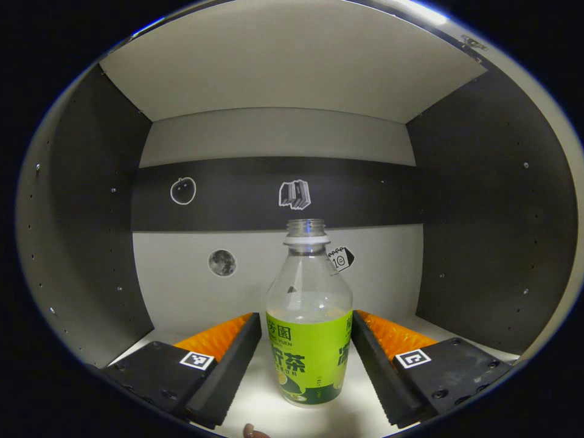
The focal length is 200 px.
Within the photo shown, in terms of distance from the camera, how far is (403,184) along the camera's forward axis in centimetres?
28.1

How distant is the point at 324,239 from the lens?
123 millimetres

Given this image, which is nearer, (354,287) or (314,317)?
(314,317)

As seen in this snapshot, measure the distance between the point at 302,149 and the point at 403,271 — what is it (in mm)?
276

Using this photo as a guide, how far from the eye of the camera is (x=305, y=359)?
0.320ft

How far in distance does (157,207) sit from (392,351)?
0.335 m

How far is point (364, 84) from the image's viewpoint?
0.687ft

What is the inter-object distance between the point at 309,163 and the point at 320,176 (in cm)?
2.7

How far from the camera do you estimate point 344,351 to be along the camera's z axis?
106 mm

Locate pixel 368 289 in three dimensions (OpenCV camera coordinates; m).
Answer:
(0.118, 0.125, 0.268)

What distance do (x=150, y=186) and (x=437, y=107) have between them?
49.6 cm

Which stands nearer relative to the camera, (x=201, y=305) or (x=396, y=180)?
(x=201, y=305)

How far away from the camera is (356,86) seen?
0.718ft

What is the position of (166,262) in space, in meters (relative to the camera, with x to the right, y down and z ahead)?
(-0.194, 0.074, 0.248)

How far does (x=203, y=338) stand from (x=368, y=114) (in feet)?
1.379

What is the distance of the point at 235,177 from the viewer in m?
0.262

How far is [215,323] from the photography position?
24.7cm

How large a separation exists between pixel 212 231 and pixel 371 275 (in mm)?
245

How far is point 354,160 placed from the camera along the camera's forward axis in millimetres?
277

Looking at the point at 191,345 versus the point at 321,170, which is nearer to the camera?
the point at 191,345

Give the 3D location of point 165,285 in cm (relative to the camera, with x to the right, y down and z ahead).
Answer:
(-20.2, 11.7, 24.6)
